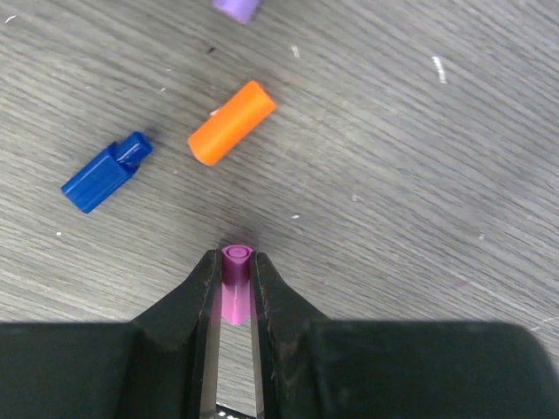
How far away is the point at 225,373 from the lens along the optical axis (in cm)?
17.9

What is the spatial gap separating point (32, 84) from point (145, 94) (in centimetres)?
3.8

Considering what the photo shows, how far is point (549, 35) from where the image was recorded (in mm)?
133

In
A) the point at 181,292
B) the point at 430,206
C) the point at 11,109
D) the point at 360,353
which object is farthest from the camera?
the point at 430,206

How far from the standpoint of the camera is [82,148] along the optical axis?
0.130 metres

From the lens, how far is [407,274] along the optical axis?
166 mm

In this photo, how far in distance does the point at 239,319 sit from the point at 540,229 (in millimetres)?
127

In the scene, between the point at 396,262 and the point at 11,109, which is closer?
the point at 11,109

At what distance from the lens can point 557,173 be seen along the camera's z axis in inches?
6.06

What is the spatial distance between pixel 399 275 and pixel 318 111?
7.9cm

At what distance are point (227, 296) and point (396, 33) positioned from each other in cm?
10.9

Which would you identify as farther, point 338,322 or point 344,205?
point 344,205

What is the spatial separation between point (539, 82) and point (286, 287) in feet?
0.372

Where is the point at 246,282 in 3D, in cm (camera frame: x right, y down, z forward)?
(-1.3, 2.8, 14.4)

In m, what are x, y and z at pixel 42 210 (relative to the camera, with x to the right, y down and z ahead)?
(-0.090, 0.000, 0.137)

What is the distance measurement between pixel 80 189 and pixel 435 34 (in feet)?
0.418

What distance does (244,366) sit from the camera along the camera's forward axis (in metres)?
0.178

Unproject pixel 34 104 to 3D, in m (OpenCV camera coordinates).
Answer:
(-0.083, -0.036, 0.122)

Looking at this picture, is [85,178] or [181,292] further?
[85,178]

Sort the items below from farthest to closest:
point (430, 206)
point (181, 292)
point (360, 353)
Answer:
1. point (430, 206)
2. point (181, 292)
3. point (360, 353)

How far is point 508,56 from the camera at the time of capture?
0.134m

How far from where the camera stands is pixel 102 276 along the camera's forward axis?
151 millimetres

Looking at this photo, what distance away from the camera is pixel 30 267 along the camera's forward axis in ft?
0.479
